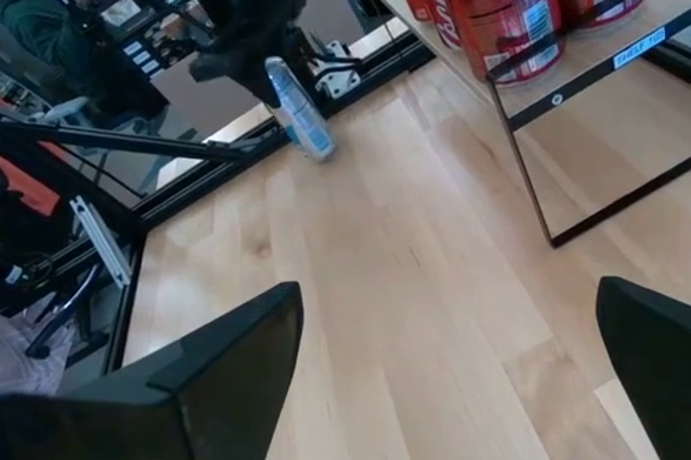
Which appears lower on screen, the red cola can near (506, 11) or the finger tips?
the finger tips

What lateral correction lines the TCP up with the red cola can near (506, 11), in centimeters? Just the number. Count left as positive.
-4.8

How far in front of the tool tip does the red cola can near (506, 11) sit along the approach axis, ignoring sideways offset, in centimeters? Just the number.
19.1

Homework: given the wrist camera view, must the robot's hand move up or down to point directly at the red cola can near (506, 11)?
up

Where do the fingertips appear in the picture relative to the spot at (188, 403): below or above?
above

